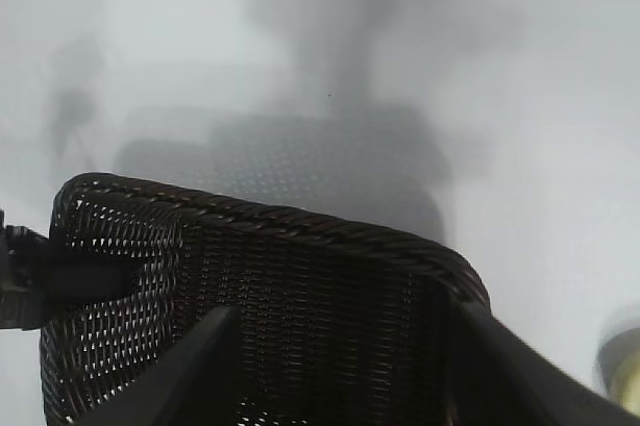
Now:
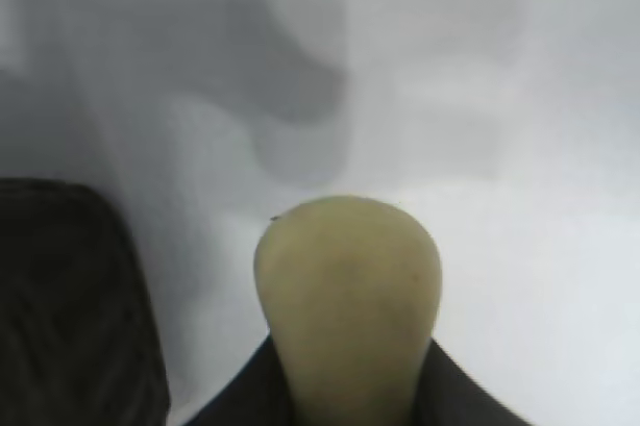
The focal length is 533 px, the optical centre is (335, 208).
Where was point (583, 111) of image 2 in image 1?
out of view
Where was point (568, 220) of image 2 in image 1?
out of view
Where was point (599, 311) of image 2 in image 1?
out of view
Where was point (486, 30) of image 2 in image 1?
out of view
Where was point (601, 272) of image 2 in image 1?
out of view
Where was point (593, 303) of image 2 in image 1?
out of view
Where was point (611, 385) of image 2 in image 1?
out of view
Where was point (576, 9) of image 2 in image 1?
out of view
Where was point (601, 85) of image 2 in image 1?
out of view
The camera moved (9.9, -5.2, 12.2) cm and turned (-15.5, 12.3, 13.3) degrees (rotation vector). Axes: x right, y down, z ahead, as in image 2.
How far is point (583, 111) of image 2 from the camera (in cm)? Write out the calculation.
In image 1: out of view, so can't triangulate
Depth by eye ~ 17.2 cm
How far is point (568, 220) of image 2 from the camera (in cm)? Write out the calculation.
In image 1: out of view, so can't triangulate
Depth by eye ~ 18.5 cm
